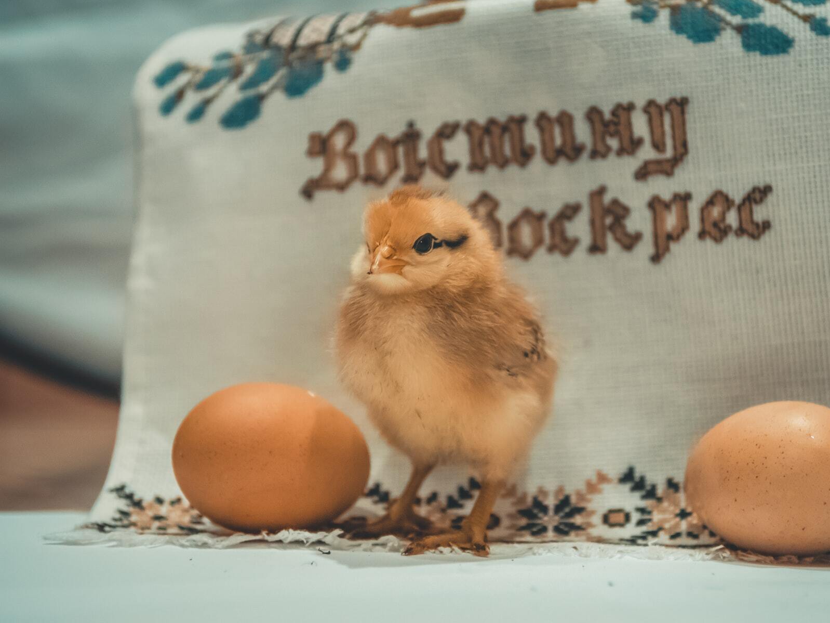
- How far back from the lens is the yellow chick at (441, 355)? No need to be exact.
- 33 cm
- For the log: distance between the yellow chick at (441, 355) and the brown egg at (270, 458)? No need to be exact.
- 6 cm
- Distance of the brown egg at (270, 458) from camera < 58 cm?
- Yes
